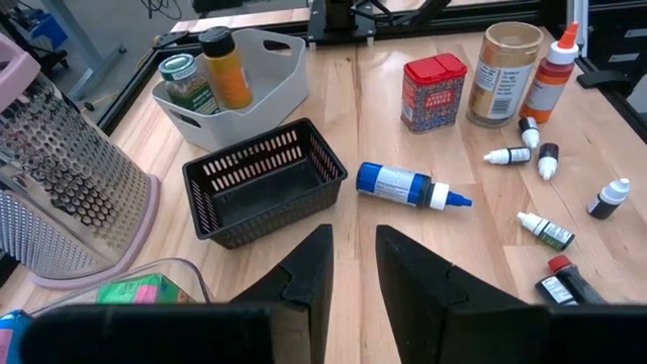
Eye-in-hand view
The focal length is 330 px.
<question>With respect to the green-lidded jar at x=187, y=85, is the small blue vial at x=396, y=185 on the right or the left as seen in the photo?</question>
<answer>Right.</answer>
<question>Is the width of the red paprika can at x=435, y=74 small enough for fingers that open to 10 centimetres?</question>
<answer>Yes.</answer>
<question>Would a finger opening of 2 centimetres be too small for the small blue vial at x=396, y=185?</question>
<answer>Yes.</answer>
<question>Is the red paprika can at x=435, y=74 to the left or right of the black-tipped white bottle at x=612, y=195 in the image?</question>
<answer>Left.</answer>
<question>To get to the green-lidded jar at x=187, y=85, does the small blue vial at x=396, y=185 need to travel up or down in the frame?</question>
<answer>Up.</answer>
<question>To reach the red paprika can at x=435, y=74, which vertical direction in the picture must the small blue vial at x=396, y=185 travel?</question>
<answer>Up.</answer>
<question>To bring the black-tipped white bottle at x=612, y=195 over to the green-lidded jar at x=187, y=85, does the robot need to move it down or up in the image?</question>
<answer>Up.</answer>
